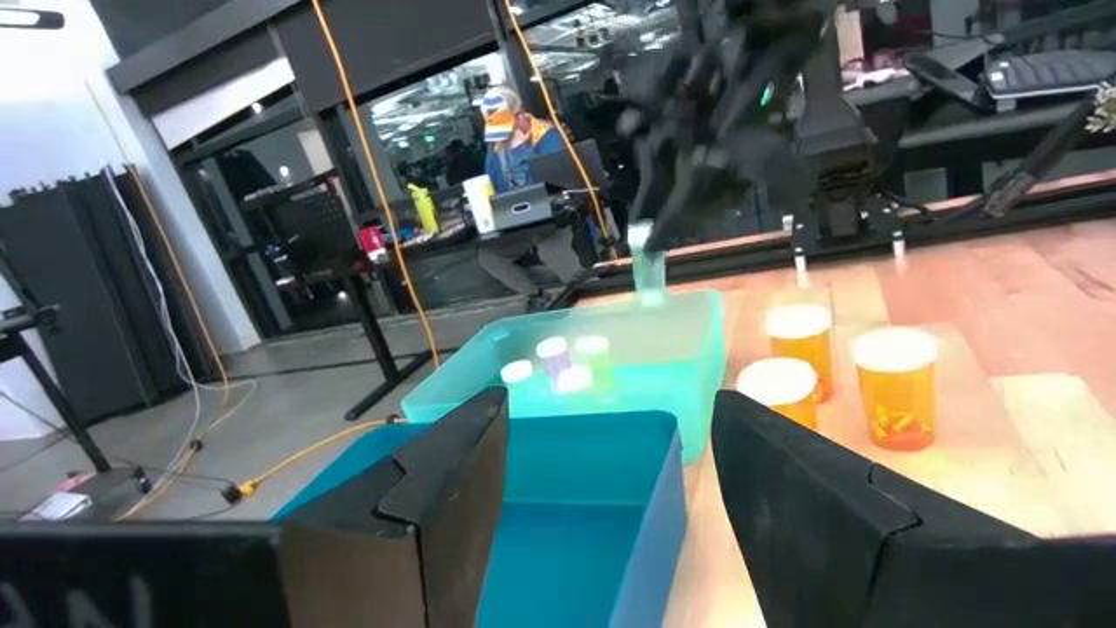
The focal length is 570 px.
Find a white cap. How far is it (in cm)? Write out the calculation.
Position in the image: (776, 381)
Endpoints: (738, 382), (816, 382)
Span in pixels = 816 - 738 = 78 px
True span ~ 4.8 cm
Distance = focal length * true span / span in pixels = 570 * 4.8 / 78 = 35.1 cm
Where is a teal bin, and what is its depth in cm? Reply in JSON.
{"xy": [656, 372], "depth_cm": 55.1}
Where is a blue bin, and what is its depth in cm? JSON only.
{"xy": [590, 532], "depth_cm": 37.6}
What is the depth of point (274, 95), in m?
3.827
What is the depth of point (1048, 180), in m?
0.671
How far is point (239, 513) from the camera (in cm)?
234.4
